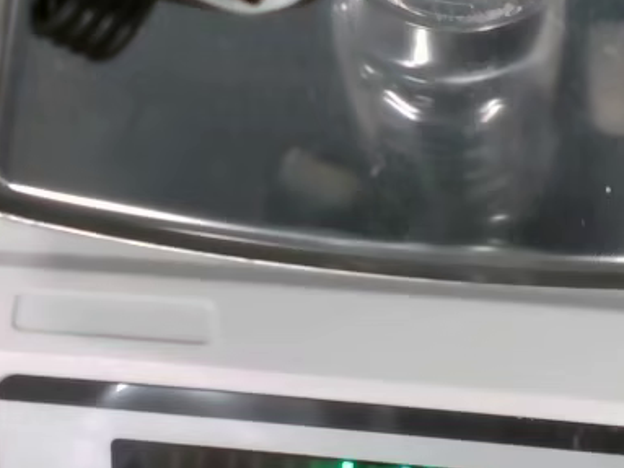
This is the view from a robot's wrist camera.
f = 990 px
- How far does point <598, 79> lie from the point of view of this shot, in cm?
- 18.5 cm
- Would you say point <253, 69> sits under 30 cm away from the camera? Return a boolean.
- True
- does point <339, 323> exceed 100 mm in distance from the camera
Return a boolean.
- True
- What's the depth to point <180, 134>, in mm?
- 189 mm
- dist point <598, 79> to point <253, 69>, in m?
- 0.065 m
